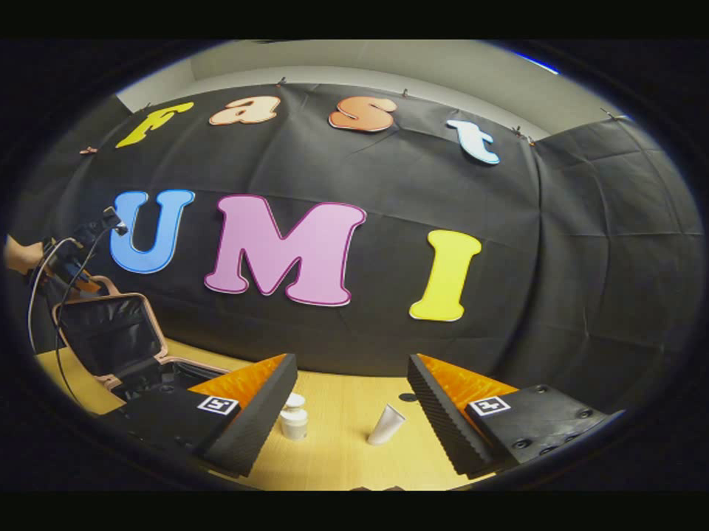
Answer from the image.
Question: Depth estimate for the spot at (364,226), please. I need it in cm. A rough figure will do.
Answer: Close to 57 centimeters.

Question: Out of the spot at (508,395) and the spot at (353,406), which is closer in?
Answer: The spot at (508,395), by the look of it.

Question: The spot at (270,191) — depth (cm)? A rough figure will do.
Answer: 55 centimeters, roughly.

